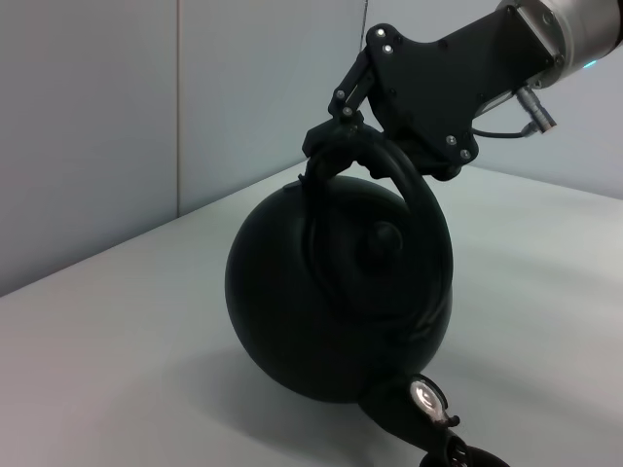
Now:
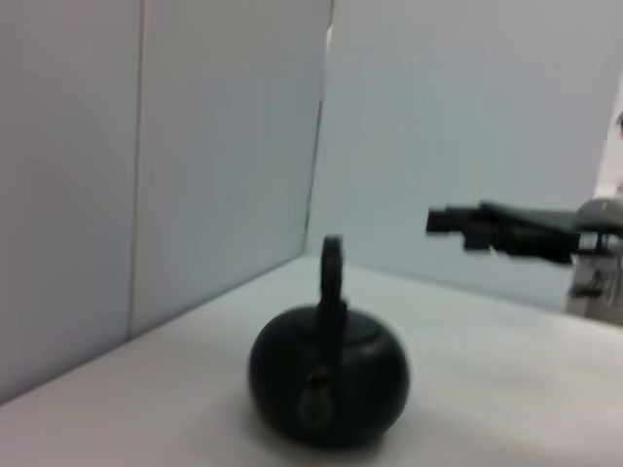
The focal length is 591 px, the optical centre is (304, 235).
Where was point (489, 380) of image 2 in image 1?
[534, 272]
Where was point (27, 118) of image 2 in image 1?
out of view
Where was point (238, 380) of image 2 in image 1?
hidden
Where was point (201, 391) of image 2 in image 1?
hidden
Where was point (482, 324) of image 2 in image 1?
[528, 218]
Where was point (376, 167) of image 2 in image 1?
hidden
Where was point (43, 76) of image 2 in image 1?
out of view
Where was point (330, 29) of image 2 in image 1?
out of view
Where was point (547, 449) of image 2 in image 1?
[593, 336]
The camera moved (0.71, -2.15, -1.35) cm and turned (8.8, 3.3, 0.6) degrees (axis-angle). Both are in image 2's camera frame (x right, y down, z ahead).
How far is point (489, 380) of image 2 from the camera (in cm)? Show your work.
In image 1: (534, 272)
Lens distortion: small
Without the rotation = (534, 272) rotated by (-8.8, -3.3, -0.6) degrees = (501, 361)
Shift in y = 361 - 380 = -19 px
Pixels from centre = 361 - 235 = 126 px
Depth = (focal length · move down - pixels from centre · move ahead) / shift = (591 · (-2.15) - 126 · (-1.35)) / (-19) = (-1270.65 - (-170.1)) / (-19) = -1100.55 / (-19) = 57.9 cm
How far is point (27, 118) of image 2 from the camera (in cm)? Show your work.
In image 1: out of view, so can't triangulate
Depth by eye ≈ 44.3 cm
